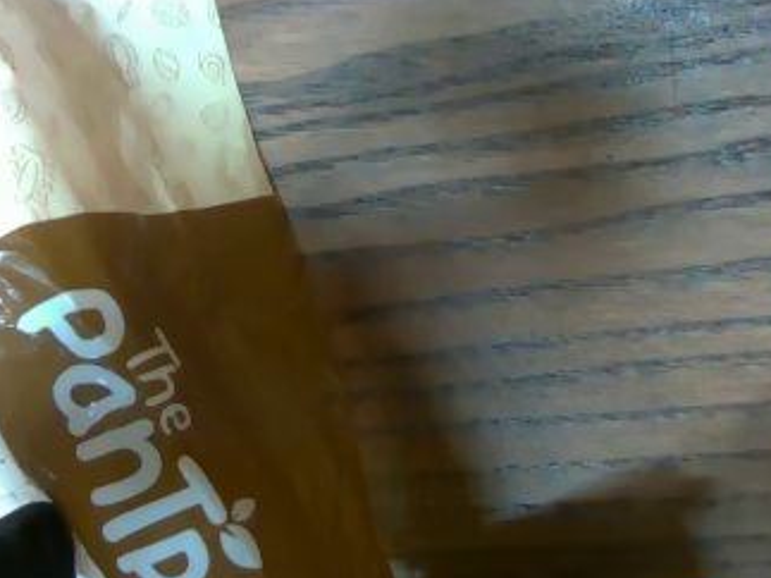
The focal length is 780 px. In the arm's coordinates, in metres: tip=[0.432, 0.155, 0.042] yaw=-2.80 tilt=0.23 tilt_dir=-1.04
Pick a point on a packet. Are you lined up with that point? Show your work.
Packet: pixel (27, 330)
Spot straight below the gripper: (496, 404)
Gap right in the image ~ -0.052 m
Gap up in the image ~ 0.027 m
Image right, in the arm's axes = (cos(yaw), sin(yaw)) = (cos(-2.80), sin(-2.80)) = (-0.942, -0.335)
Image up, in the arm's axes = (-sin(yaw), cos(yaw)) = (0.335, -0.942)
Move = gap right * image right + gap up * image up = -0.052 * (-0.942, -0.335) + 0.027 * (0.335, -0.942) = (0.058, -0.008) m
New position = tip + move = (0.432, 0.155) + (0.058, -0.008) = (0.490, 0.147) m
Length of the move = sqrt(0.058**2 + (-0.008)**2) = 0.059 m
Lined up (within 0.02 m)? 0.059 >= 0.02, so no
